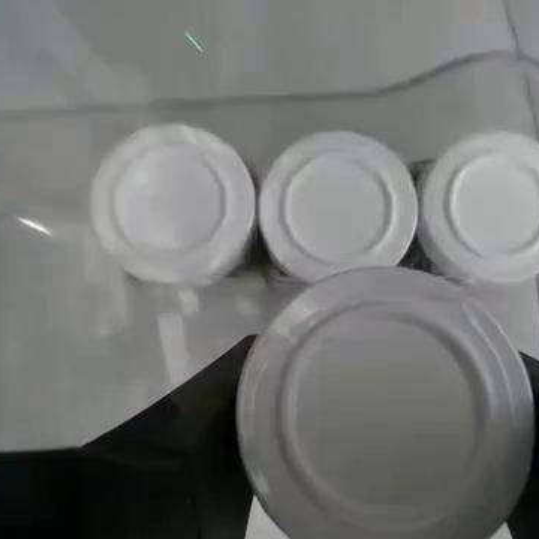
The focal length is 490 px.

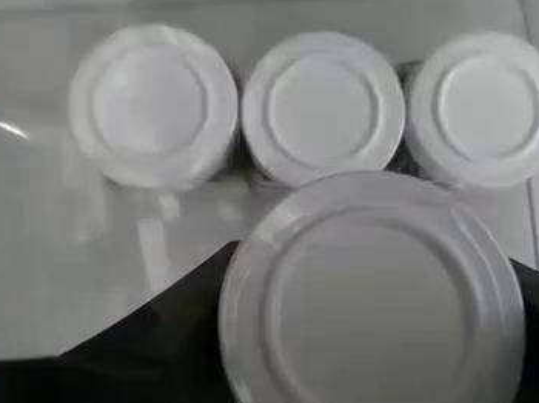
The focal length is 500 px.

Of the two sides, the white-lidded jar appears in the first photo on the left.
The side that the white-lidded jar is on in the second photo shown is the left.
